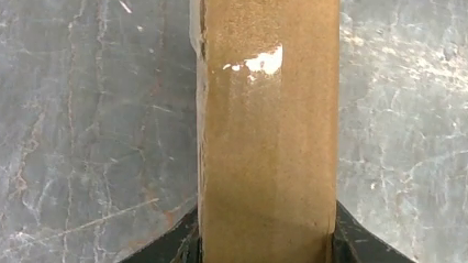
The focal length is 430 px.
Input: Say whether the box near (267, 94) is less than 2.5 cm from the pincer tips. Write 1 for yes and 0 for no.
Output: 0
